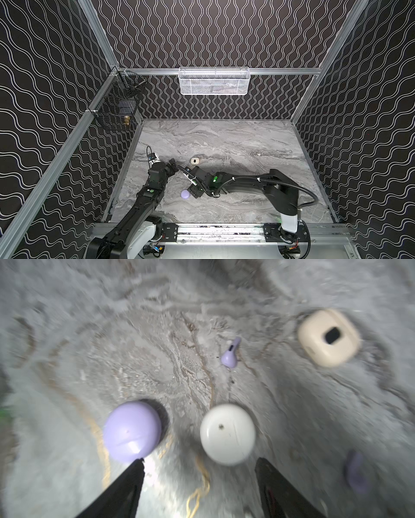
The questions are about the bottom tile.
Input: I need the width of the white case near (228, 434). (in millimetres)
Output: ~52 mm
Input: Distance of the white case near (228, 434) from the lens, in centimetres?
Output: ~13.1 cm
